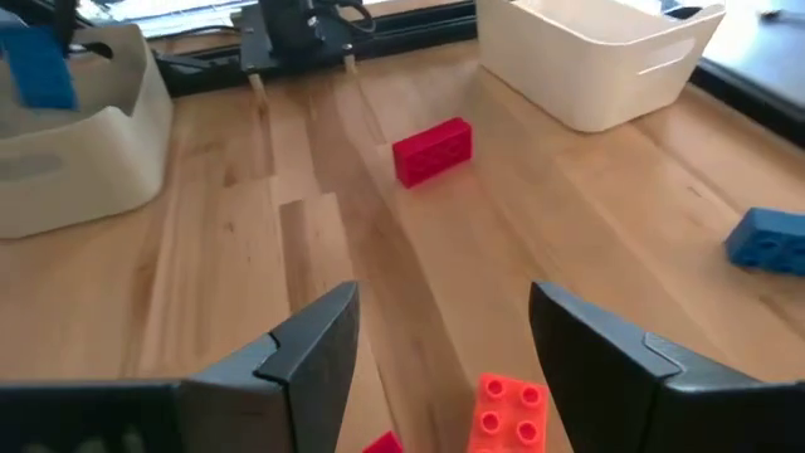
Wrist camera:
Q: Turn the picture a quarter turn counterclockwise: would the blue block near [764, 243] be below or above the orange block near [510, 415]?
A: above
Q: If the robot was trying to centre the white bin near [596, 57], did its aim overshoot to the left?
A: yes
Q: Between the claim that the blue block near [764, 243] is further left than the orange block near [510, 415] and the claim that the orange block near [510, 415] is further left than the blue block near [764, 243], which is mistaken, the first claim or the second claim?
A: the first claim
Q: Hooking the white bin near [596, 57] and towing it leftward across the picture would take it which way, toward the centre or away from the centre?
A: toward the centre
